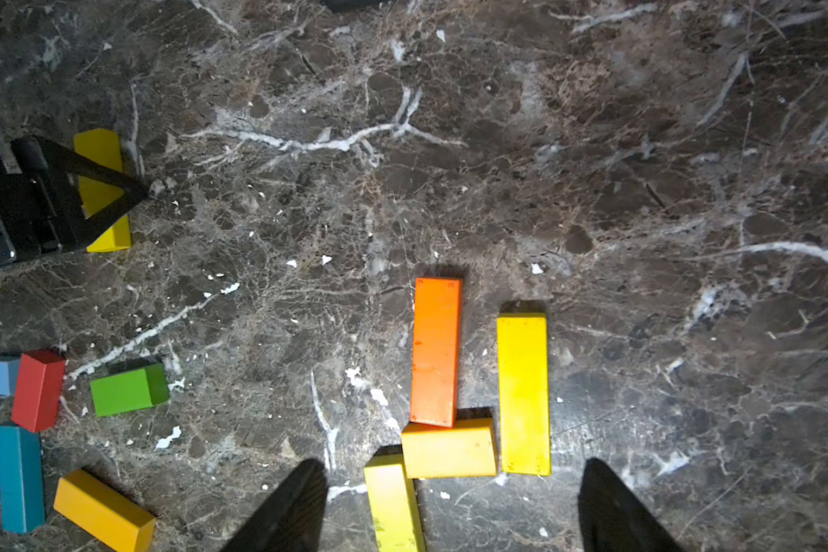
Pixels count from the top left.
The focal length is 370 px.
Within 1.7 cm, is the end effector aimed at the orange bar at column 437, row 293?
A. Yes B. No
B. No
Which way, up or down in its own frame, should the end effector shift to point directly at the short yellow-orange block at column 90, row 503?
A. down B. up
A. down
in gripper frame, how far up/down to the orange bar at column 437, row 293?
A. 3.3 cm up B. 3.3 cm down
B. 3.3 cm down
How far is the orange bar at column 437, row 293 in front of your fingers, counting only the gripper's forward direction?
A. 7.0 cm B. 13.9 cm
B. 13.9 cm
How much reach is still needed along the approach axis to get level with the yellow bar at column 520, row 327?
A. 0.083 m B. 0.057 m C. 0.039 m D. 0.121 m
D. 0.121 m
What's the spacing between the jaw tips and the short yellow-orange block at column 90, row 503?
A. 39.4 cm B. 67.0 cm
A. 39.4 cm
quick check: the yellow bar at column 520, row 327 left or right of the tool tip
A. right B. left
A. right
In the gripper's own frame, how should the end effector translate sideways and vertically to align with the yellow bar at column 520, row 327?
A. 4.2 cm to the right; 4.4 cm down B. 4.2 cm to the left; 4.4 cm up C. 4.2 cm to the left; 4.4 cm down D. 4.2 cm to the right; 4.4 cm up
A. 4.2 cm to the right; 4.4 cm down
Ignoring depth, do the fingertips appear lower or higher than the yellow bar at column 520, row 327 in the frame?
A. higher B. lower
B. lower
